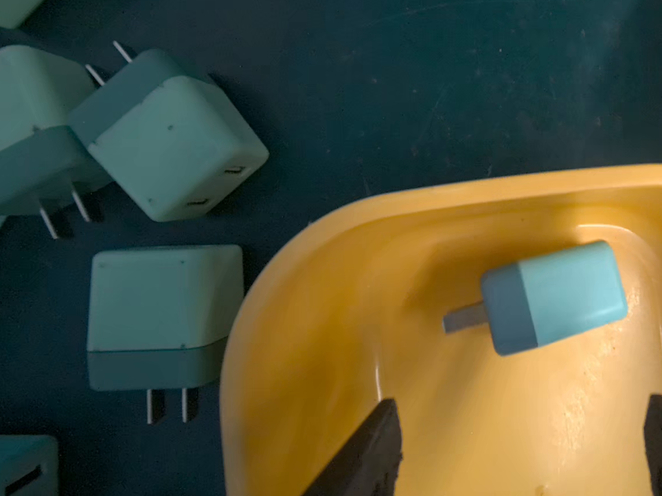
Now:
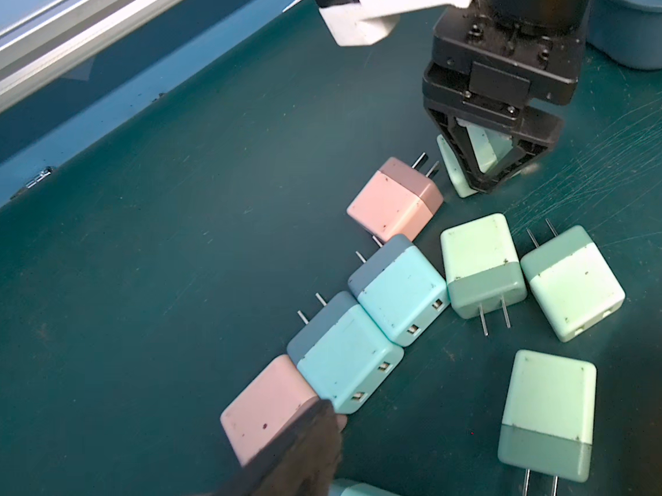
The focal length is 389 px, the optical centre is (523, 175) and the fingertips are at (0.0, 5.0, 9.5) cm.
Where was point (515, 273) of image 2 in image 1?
[63, 144]
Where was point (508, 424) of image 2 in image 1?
[92, 350]
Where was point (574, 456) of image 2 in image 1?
[187, 364]
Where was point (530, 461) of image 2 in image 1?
[132, 382]
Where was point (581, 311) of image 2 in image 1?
[173, 184]
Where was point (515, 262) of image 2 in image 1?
[55, 126]
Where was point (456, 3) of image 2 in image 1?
out of view
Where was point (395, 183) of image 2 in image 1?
out of view
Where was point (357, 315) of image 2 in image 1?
out of view
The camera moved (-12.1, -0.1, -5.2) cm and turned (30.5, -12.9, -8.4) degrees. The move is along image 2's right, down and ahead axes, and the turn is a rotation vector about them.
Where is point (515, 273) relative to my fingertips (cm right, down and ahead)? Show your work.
Same point in image 1: (63, 144)
Lens distortion: small
Without the rotation = (63, 144) rotated by (-30.5, 12.9, 8.4) degrees = (207, 293)
Shift in x = 207 - 515 = -308 px
Pixels from centre = 207 - 523 = -316 px
Depth = (focal length * move right - pixels from centre * move ahead) / shift = (389 * (-12.1) - (-316) * (-5.2)) / (-308) = (-4706.9 - 1643.2) / (-308) = -6350.1 / (-308) = 20.6 cm
Right of the camera ≈ -0.4 cm
Down from the camera ≈ 4.8 cm
Offset = (right, down, depth) - fingertips = (-0.4, 4.8, 20.6) - (0.0, 5.0, 9.5) = (-0.4, -0.2, 11.1) cm
Between the fingers? no
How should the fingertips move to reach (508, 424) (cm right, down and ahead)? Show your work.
Same point in image 1: (92, 350)
Lens distortion: small
Without the rotation = (92, 350) rotated by (-30.5, 12.9, 8.4) degrees = (96, 527)
Shift in x = 96 - 508 = -412 px
Pixels from centre = 96 - 523 = -427 px
Depth = (focal length * move right - pixels from centre * move ahead) / shift = (389 * (-12.1) - (-427) * (-5.2)) / (-412) = (-4706.9 - 2220.4) / (-412) = -6927.3 / (-412) = 16.8 cm
Right of the camera ≈ -0.6 cm
Down from the camera ≈ 10.0 cm
Offset = (right, down, depth) - fingertips = (-0.6, 10.0, 16.8) - (0.0, 5.0, 9.5) = (-0.6, 5.0, 7.3) cm
Between the fingers? no
